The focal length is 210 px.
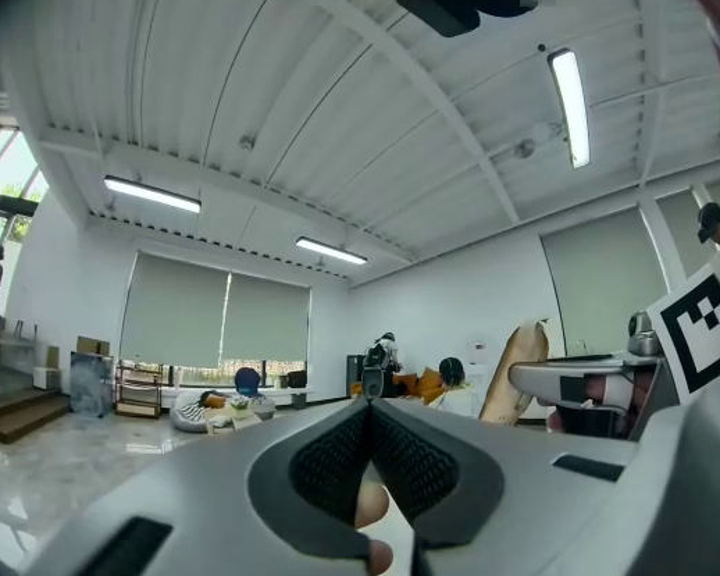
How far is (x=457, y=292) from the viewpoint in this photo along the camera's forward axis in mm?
3142

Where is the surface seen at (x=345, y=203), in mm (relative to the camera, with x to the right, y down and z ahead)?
(-188, -1055, 2533)

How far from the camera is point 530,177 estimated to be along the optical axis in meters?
1.841

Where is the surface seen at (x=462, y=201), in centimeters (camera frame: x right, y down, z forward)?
(128.6, -112.1, 239.2)

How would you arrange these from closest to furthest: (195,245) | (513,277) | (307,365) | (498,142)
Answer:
(498,142) → (513,277) → (195,245) → (307,365)

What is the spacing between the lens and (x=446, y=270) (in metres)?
3.367

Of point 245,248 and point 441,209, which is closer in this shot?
point 441,209

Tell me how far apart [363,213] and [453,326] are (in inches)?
85.50

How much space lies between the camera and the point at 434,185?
2.162 meters

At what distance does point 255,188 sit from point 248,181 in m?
0.112

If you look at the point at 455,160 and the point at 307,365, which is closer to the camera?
the point at 455,160

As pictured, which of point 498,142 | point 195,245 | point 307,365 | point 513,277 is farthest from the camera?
point 307,365

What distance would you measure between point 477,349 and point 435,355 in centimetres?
81.2

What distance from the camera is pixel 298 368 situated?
4.096 meters

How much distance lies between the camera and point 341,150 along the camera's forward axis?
1784 mm

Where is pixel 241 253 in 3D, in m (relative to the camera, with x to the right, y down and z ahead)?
(-2.229, -0.647, 3.662)

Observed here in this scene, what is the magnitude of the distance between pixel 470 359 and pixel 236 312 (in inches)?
156.59

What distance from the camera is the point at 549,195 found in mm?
2030

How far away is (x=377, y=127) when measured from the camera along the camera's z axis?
153.7cm

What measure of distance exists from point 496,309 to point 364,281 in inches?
112.12

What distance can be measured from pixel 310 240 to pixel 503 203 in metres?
2.442

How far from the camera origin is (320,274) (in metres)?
4.788

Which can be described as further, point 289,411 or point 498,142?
point 289,411
